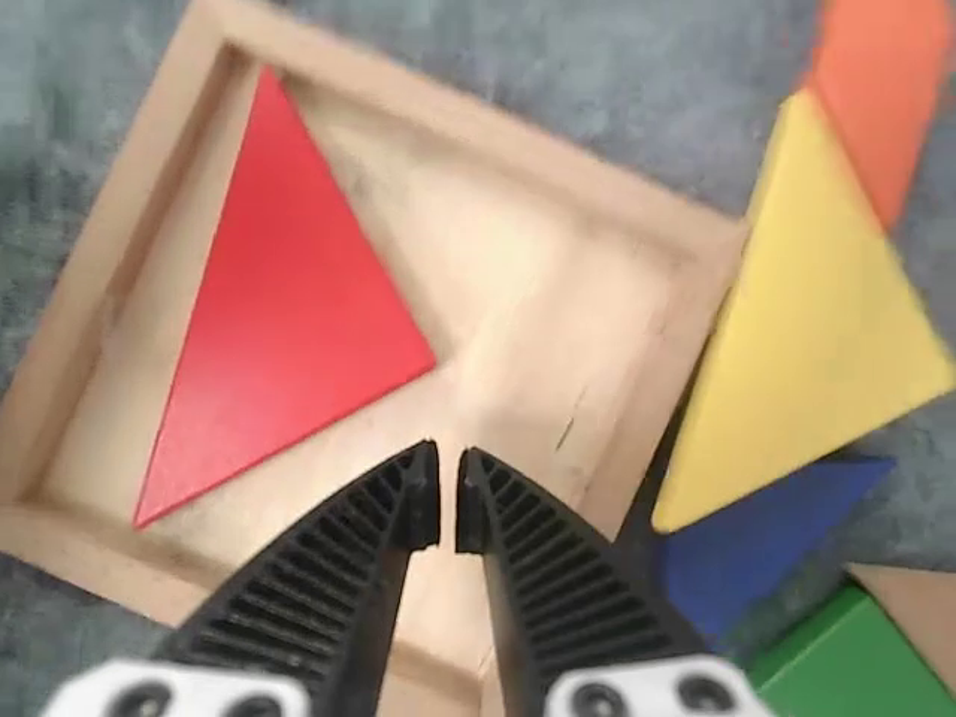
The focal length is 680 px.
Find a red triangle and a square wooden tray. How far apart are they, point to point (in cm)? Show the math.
Red triangle: pixel (286, 320), depth: about 14.4 cm
Square wooden tray: pixel (668, 344), depth: about 14.1 cm
Gap across the image: about 8.1 cm
Depth gap = 14.4 - 14.1 = 0.3 cm
Straight-line distance = sqrt(gap across the image^2 + depth gap^2) = sqrt(8.1^2 + 0.3^2) = 8.1 cm
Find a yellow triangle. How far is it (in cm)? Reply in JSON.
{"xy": [822, 336], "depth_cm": 13.9}
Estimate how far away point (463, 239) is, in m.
0.146
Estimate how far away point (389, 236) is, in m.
0.147
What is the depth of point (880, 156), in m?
0.145
